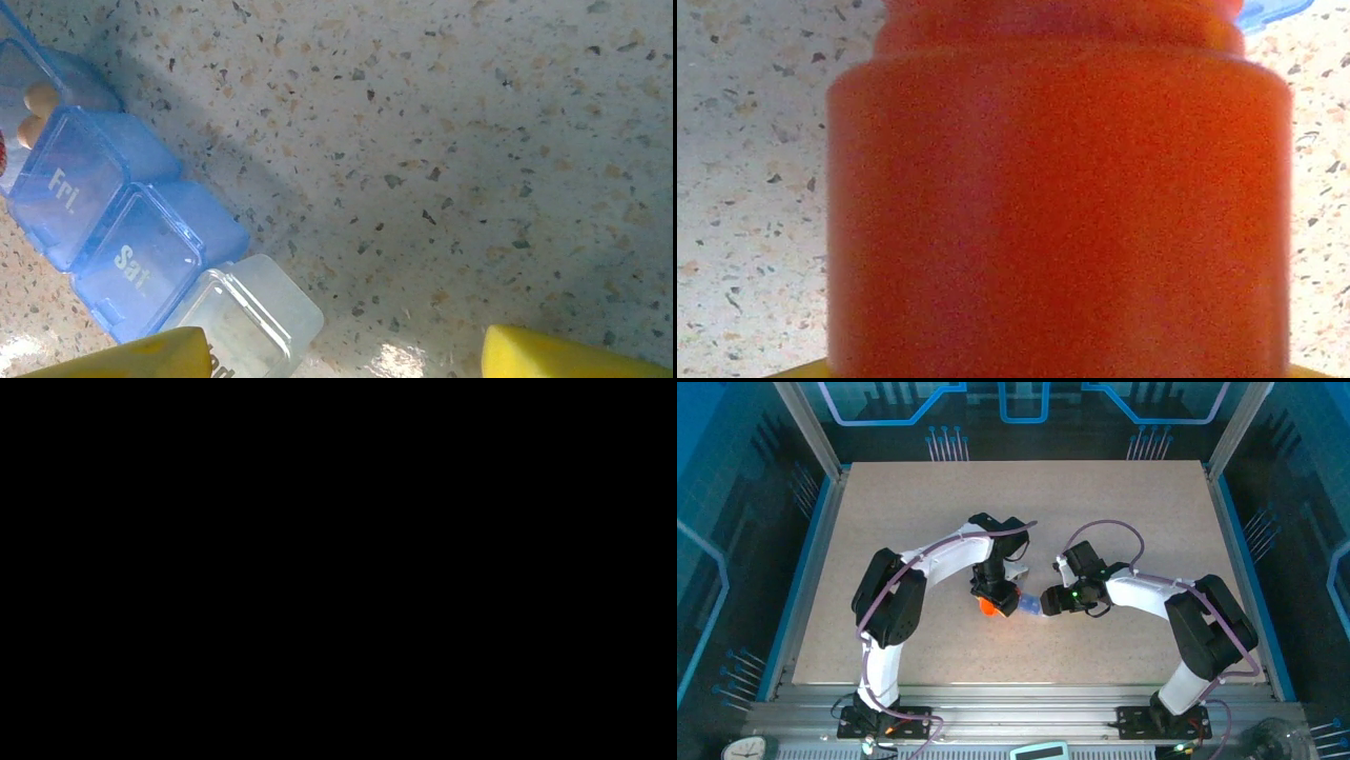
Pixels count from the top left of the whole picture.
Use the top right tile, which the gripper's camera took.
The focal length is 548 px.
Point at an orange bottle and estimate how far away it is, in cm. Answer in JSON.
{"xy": [1056, 231], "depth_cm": 5.0}
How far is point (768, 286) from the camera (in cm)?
13.5
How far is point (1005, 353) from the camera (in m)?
0.05
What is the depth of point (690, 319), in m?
0.14
